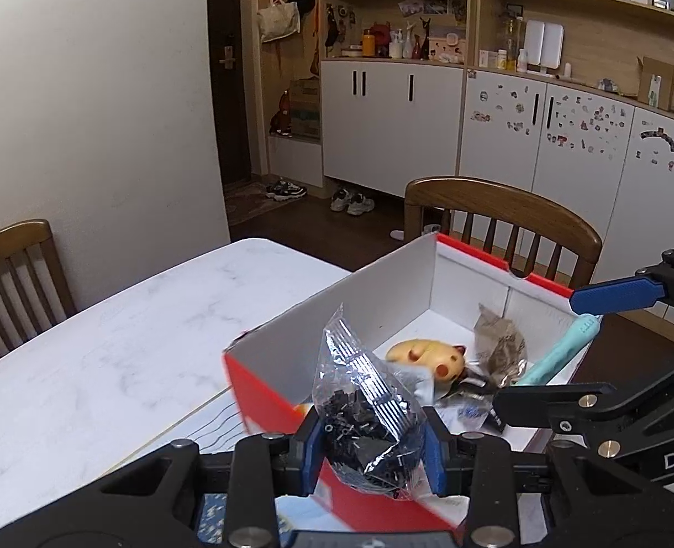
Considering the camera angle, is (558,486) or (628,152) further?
(628,152)

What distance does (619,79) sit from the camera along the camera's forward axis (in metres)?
1.485

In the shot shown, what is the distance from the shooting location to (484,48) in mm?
1754

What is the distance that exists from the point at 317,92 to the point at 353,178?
2.097 ft

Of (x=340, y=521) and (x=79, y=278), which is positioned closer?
(x=340, y=521)

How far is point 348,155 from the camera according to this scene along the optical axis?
253.0 cm

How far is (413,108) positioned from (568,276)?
3.883 ft

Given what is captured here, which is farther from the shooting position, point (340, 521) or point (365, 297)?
point (365, 297)

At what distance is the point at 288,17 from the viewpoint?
2582 mm

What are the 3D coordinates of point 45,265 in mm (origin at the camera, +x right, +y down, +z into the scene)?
(-821, -48, 951)

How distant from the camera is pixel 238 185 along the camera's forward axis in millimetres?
3143

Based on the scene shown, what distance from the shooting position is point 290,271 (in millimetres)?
609

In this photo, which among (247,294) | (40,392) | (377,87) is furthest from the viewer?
(377,87)

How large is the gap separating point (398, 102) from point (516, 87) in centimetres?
68.7

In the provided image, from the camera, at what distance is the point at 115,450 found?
0.339 m

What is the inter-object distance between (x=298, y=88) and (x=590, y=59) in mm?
1857

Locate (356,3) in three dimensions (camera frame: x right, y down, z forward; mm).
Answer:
(88, -1810, 2320)

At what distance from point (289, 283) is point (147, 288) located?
0.736ft

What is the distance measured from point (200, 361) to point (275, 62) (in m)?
2.948

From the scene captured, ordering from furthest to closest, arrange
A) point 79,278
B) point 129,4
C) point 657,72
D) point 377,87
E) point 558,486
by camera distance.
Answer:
point 377,87
point 657,72
point 79,278
point 129,4
point 558,486

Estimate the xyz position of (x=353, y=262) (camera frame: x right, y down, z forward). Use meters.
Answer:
(0.087, -0.061, 2.150)

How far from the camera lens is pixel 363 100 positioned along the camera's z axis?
2277 millimetres

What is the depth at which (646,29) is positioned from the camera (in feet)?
4.161
